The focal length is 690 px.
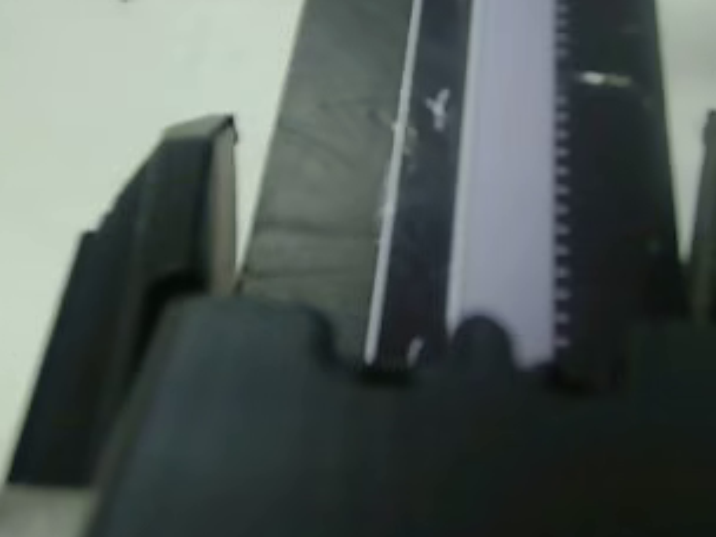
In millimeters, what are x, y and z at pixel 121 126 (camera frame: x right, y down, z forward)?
(-86, -53, 261)

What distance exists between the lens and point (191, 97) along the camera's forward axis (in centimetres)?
27.0

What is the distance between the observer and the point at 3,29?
282mm

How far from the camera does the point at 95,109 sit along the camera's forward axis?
26.4cm

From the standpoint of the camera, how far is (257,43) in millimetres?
289

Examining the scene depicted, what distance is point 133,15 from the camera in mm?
292

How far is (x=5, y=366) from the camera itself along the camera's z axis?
0.212 meters

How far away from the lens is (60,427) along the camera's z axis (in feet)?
0.222

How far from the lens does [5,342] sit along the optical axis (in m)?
0.215

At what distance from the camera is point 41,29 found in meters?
0.284
